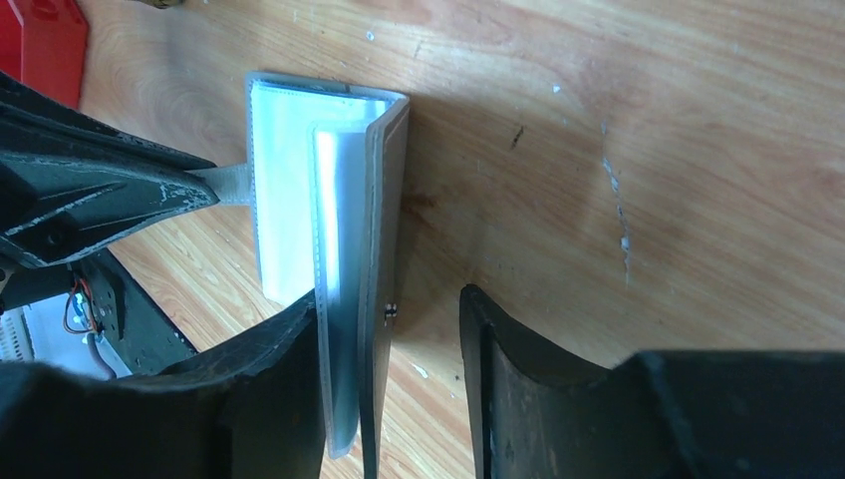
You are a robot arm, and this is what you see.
The lateral correction needed for the red block is to the left.
The remaining forward travel before the fingers are even with the red block is 18.2 cm.
